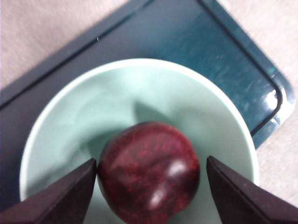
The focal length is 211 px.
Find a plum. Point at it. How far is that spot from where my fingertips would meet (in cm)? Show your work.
Where the fingertips would meet: at (154, 163), depth ~ 12.3 cm
Plum: at (149, 170), depth ~ 9.5 cm
Ahead = object depth - fingertip depth = 9.5 - 12.3 = -2.8 cm
Right of the fingertips ~ -0.2 cm
Down from the fingertips ~ -0.4 cm
Distance = sqrt(ahead**2 + right**2 + down**2) = sqrt((-2.8)**2 + (-0.2)**2 + (-0.4)**2) = 2.8 cm
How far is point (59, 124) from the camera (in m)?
0.12
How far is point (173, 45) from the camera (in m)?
0.18
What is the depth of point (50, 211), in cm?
7.7
